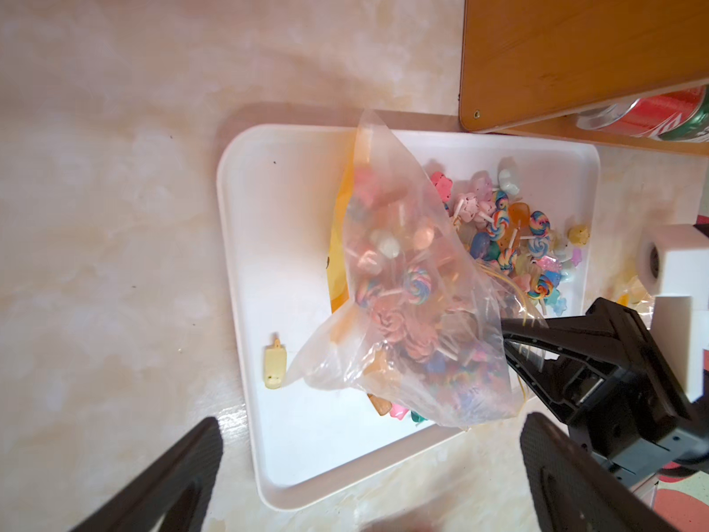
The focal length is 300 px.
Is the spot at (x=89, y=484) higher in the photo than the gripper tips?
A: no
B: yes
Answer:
A
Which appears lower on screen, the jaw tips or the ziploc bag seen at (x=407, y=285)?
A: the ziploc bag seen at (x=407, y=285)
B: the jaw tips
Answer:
B
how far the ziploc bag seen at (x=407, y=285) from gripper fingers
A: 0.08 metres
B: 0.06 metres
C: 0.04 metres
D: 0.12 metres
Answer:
A
